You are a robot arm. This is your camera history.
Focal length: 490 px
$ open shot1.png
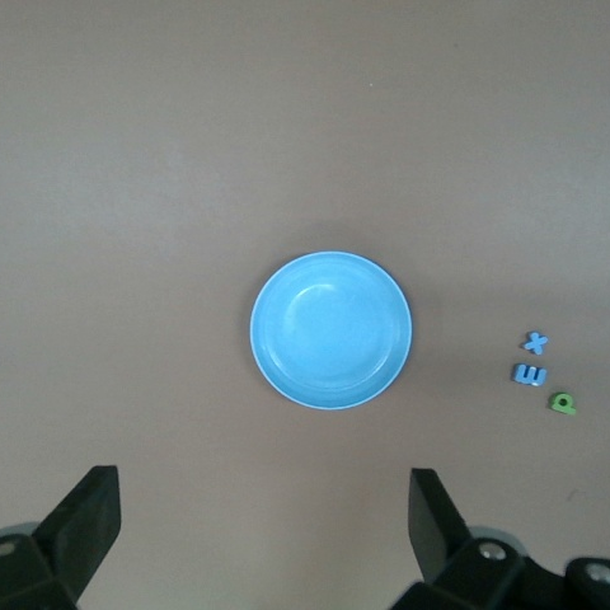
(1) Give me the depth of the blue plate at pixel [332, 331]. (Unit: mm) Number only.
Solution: 631
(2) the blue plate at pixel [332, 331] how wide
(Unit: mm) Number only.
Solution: 201
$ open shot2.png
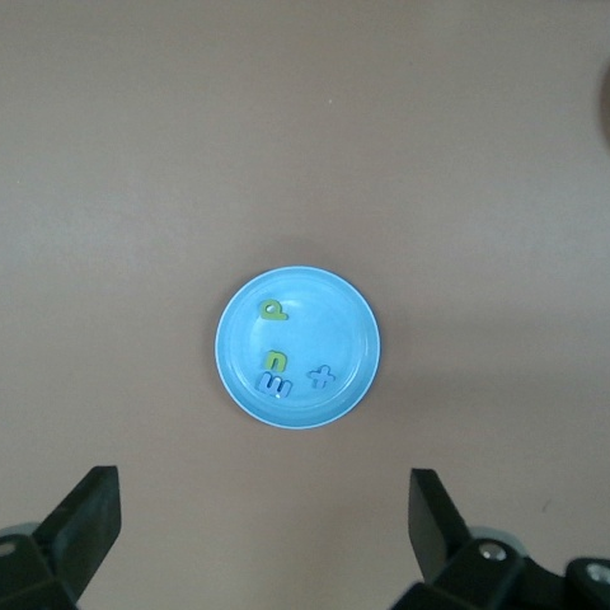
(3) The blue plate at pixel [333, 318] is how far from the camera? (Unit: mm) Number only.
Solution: 617
